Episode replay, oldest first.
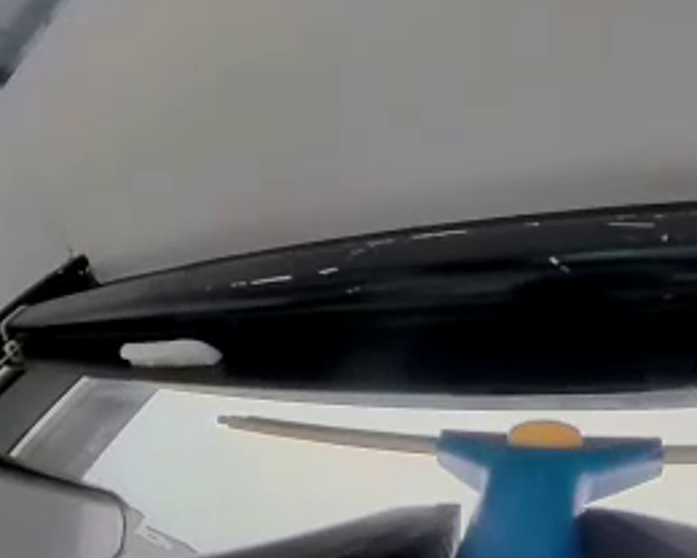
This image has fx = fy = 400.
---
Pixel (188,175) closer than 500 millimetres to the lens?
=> Yes
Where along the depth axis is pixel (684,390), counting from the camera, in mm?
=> 97 millimetres
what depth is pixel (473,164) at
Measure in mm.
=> 259 millimetres
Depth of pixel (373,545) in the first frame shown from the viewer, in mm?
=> 74 millimetres
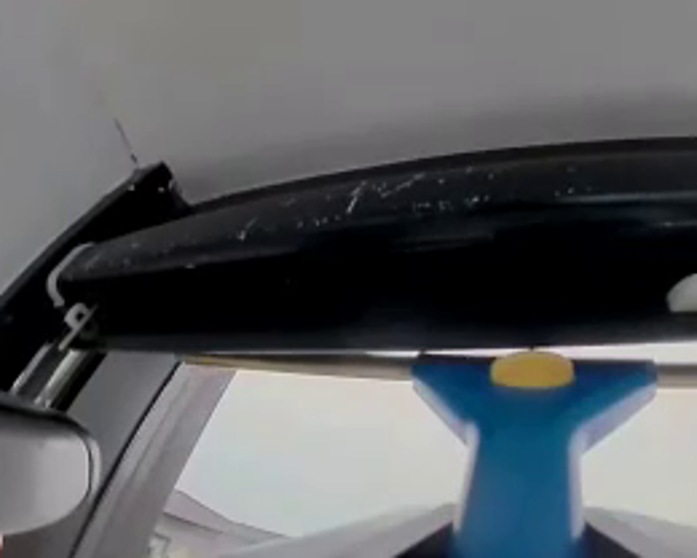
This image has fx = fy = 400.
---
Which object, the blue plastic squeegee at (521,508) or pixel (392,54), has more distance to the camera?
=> Pixel (392,54)
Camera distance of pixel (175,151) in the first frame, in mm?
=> 388 millimetres
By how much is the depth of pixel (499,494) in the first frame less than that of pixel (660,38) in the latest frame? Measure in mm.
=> 74 millimetres
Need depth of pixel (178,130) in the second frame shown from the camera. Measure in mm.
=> 352 millimetres
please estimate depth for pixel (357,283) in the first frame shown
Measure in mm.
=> 167 millimetres
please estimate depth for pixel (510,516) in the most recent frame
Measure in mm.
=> 76 millimetres
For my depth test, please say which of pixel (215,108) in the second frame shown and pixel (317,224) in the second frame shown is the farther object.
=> Pixel (215,108) in the second frame shown
